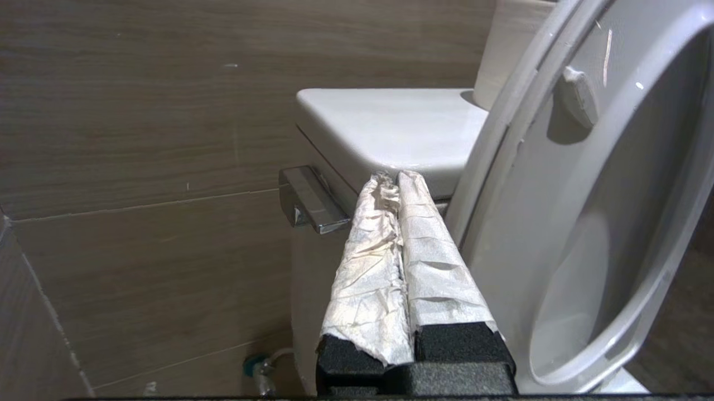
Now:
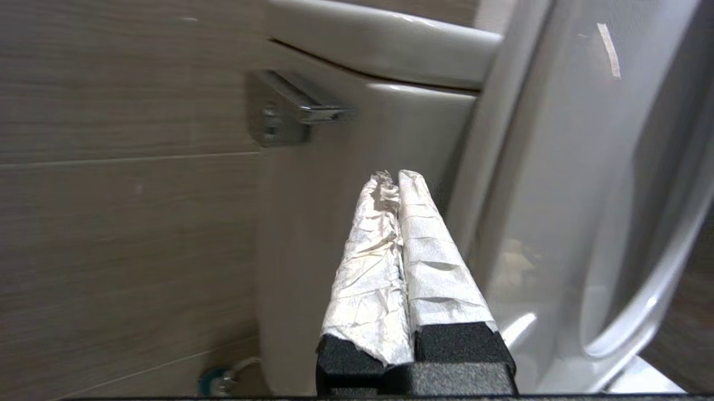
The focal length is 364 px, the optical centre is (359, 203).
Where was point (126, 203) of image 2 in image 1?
[188, 232]
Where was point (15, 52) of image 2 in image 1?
[110, 132]
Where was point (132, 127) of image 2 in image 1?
[191, 175]
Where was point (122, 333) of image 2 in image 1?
[185, 328]
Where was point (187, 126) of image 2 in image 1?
[233, 171]
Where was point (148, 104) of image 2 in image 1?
[203, 157]
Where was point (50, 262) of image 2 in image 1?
[133, 277]
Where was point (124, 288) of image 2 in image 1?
[186, 295]
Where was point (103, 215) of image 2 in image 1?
[170, 242]
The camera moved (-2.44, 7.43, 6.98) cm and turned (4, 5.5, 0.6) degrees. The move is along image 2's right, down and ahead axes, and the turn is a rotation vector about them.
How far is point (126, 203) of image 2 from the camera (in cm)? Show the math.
Same point in image 1: (188, 232)
Lens distortion: small
With the camera's turn undone = (188, 232) rotated by (-4, -5.5, -0.6) degrees = (142, 262)
Shift in y = 262 - 203 = 59 px
Pixels from centre = 262 - 203 = 59 px
Depth = (focal length · move down - pixels from centre · move ahead) / shift = (364 · 7.43 - 59 · 6.98) / 59 = (2704.52 - 411.82) / 59 = 2292.7 / 59 = 38.9 cm
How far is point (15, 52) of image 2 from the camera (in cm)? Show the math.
Same point in image 1: (110, 132)
Lens distortion: small
With the camera's turn undone = (110, 132) rotated by (-4, -5.5, -0.6) degrees = (58, 157)
Shift in y = 157 - 52 = 105 px
Pixels from centre = 157 - 203 = -46 px
Depth = (focal length · move down - pixels from centre · move ahead) / shift = (364 · 7.43 - (-46) · 6.98) / 105 = (2704.52 - (-321.08)) / 105 = 3025.6 / 105 = 28.8 cm
